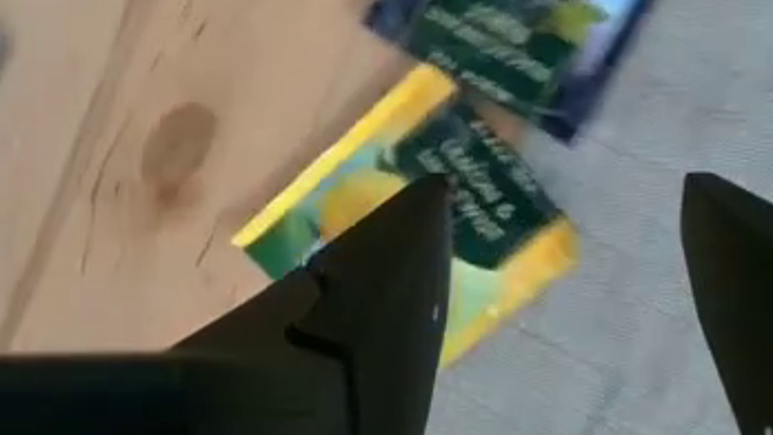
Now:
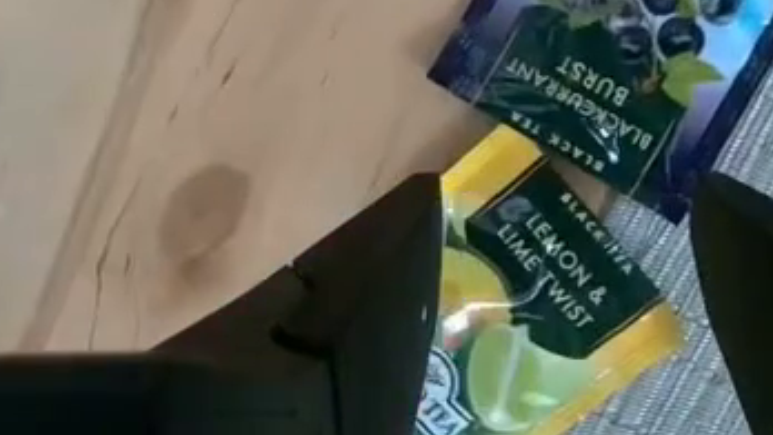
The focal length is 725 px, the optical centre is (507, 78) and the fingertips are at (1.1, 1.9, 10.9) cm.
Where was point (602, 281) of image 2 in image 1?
[511, 199]
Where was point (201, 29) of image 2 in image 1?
out of view
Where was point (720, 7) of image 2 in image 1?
out of view
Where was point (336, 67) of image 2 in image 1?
[288, 19]
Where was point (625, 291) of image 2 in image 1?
[530, 210]
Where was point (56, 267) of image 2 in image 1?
[59, 193]
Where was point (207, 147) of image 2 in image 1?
[183, 89]
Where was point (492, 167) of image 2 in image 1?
[414, 99]
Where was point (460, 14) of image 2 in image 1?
out of view
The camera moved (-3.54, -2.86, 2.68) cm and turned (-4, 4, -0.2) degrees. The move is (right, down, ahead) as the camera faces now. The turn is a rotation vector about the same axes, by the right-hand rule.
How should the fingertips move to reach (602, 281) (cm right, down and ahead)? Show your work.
Same point in image 1: (511, 199)
Lens distortion: small
Corrected for the turn = (511, 199) rotated by (4, -4, 0.2) degrees = (460, 148)
Disparity in x = 460 − 602 = -142 px
Pixels from centre = 460 − 507 = -47 px
Depth = (focal length × move right − pixels from centre × move ahead) ÷ disparity = (725 × (-3.54) − (-47) × 2.68) ÷ (-142) = (-2566.5 − (-125.96)) ÷ (-142) = -2440.54 ÷ (-142) = 17.2 cm
Right of the camera = (x − centre x) × depth ÷ focal length = (602 − 507) × 17.2 ÷ 725 = 2.3 cm
Down from the camera = (y − centre y) × depth ÷ focal length = (281 − 78) × 17.2 ÷ 725 = 4.8 cm
From the fingertips = (right, down, depth) − fingertips = (2.3, 4.8, 17.2) − (1.1, 1.9, 10.9) = (1.2, 2.9, 6.3) cm
Between the fingers? no
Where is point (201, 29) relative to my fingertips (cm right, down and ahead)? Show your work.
Same point in image 1: out of view, so can't triangulate
Estimated depth ≈ 17.1 cm
Right of the camera = (x − centre x) × depth ÷ focal length = (201 − 507) × 17.1 ÷ 725 = -7.2 cm
Down from the camera = (y − centre y) × depth ÷ focal length = (29 − 78) × 17.1 ÷ 725 = -1.2 cm
From the fingertips = (right, down, depth) − fingertips = (-7.2, -1.2, 17.1) − (1.1, 1.9, 10.9) = (-8.3, -3.1, 6.2) cm
Between the fingers? no
